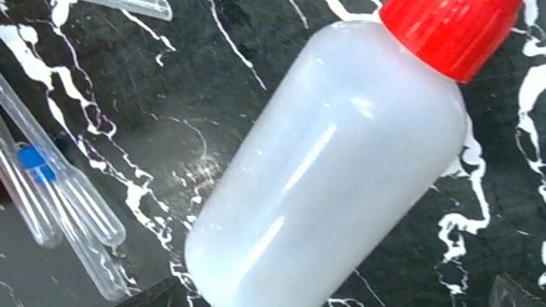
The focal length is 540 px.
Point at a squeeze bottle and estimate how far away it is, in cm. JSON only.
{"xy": [353, 142], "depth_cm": 15.6}
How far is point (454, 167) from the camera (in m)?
0.211
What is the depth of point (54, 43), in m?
0.219
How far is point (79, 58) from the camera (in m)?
0.220
